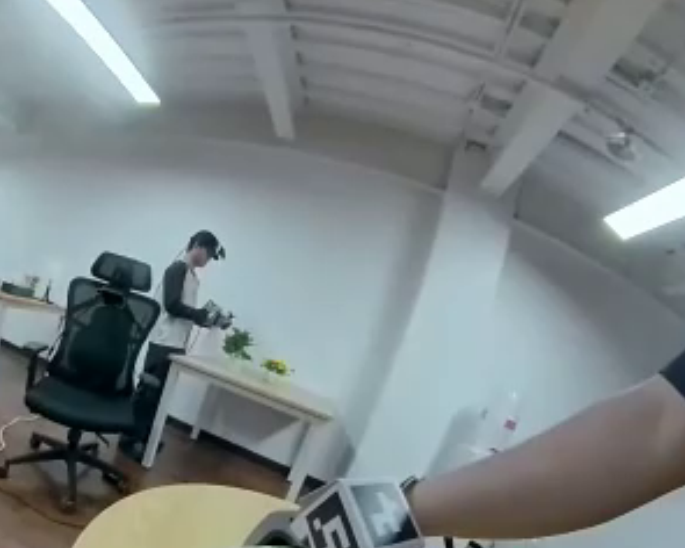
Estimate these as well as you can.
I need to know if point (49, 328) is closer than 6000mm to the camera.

Yes.

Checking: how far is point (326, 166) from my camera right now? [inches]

~114.4in.

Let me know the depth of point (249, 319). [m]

~2.636m.

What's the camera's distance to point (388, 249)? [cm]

~281.7cm.

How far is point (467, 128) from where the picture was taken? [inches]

~105.7in.

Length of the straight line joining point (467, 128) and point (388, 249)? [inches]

~40.1in.

